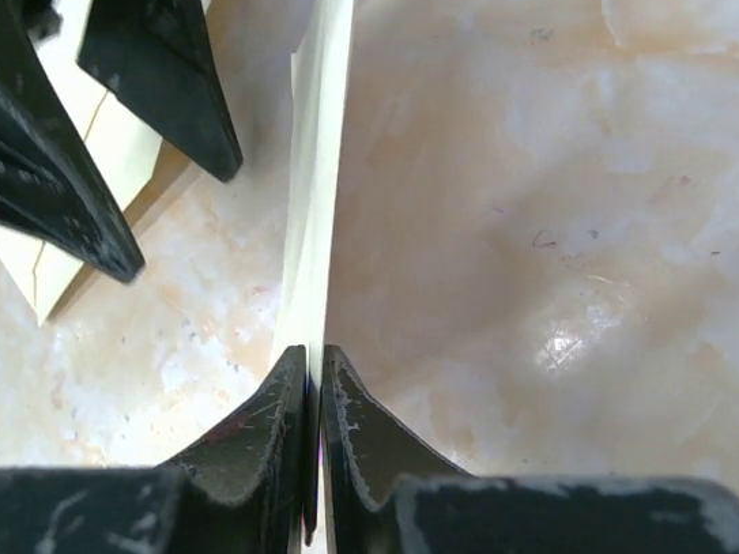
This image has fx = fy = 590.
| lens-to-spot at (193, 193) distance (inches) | 10 |
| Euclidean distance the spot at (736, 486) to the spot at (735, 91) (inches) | 4 |
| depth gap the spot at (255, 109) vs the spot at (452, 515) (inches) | 8 |
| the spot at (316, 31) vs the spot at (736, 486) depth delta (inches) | 3 |
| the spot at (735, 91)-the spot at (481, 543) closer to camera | spot at (481, 543) |
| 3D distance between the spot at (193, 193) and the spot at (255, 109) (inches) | 2 |
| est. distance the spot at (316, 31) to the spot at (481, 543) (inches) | 9 |
